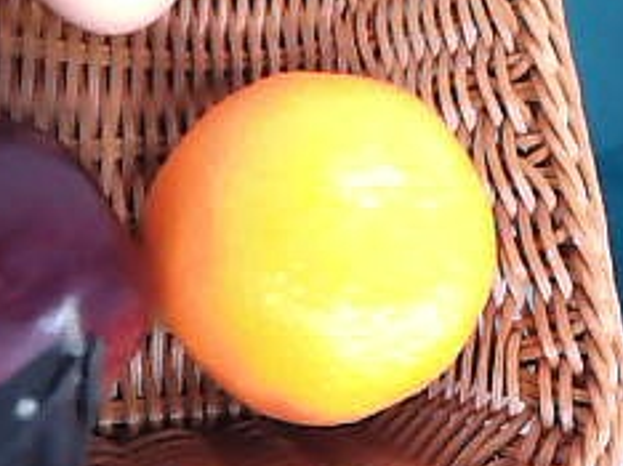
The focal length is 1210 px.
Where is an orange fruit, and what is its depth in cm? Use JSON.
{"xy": [318, 214], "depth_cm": 24.5}
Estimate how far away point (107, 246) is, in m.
0.228
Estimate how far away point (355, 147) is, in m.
0.253
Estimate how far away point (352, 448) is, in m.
0.279
